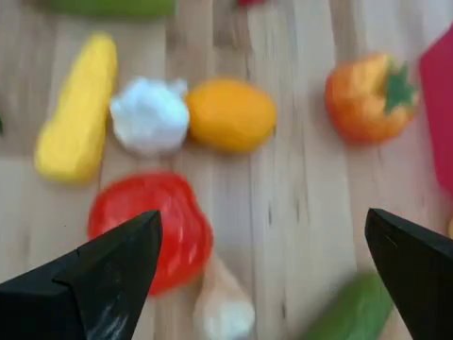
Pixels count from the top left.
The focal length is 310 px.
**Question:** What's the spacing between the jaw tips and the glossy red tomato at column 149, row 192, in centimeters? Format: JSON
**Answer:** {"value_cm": 9.9}

